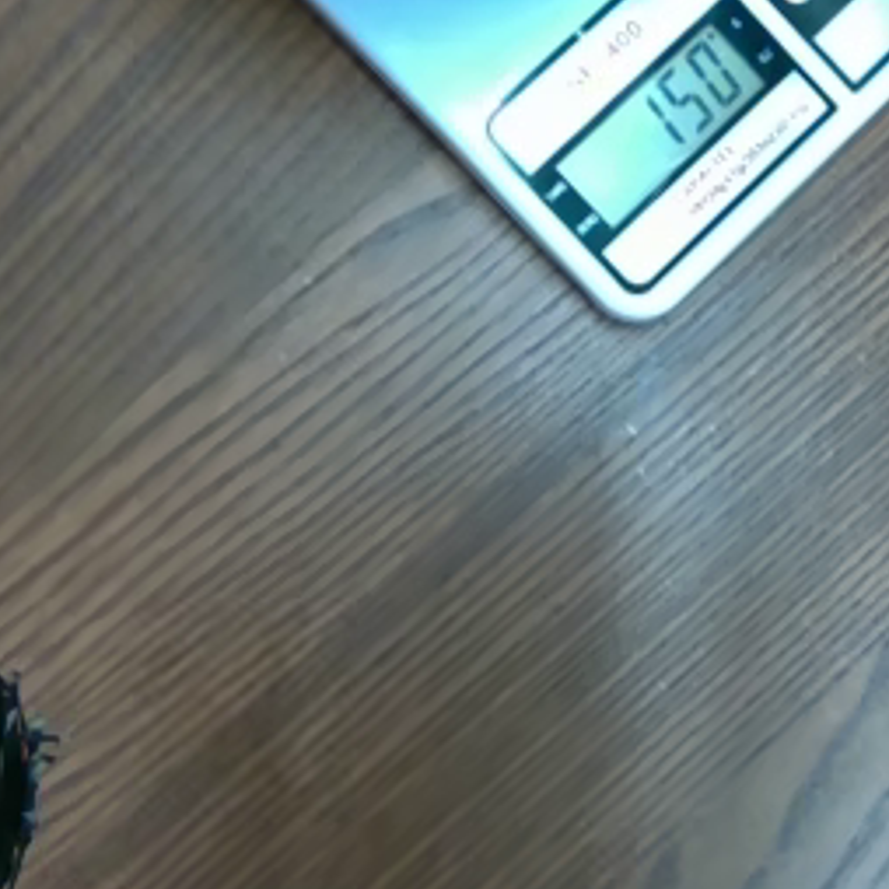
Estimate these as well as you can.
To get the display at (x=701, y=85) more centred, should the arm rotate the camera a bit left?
No.

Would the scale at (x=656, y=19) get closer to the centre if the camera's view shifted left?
No.

